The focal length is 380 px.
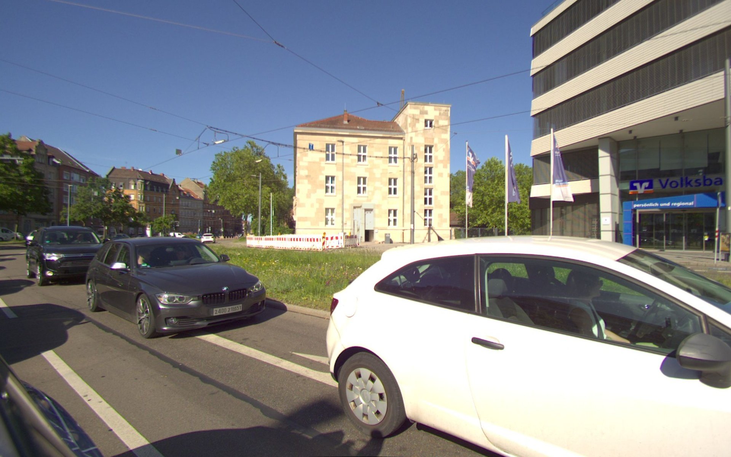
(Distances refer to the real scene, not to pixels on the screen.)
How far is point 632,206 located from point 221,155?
6098cm

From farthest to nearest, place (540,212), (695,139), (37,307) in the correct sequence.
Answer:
(540,212) → (695,139) → (37,307)

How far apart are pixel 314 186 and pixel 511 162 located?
2376cm

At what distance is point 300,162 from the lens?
41.7 m

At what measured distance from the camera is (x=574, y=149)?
32.1m

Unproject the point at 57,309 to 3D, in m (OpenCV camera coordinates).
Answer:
(-6.04, 1.60, 7.59)

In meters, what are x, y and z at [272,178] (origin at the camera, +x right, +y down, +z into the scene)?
(-16.12, -8.75, 69.67)

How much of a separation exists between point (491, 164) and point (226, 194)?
148 feet

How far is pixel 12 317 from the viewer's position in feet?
22.5

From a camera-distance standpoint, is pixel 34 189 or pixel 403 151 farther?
pixel 34 189

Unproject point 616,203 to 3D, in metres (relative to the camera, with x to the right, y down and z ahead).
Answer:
(19.68, -1.78, 29.14)

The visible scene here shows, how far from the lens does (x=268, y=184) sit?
233 ft

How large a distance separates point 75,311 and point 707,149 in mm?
35612

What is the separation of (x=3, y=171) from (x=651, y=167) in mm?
63570

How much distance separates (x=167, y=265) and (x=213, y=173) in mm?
61680

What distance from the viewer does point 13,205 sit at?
44.1 meters

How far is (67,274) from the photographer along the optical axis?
1054cm

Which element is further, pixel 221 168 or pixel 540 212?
pixel 221 168

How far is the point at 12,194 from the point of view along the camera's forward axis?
142 feet

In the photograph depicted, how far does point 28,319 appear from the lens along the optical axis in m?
6.75

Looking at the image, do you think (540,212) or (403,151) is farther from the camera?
(403,151)

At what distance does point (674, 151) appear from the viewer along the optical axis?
27.3 metres

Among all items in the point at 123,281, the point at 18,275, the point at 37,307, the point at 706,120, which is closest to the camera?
the point at 123,281
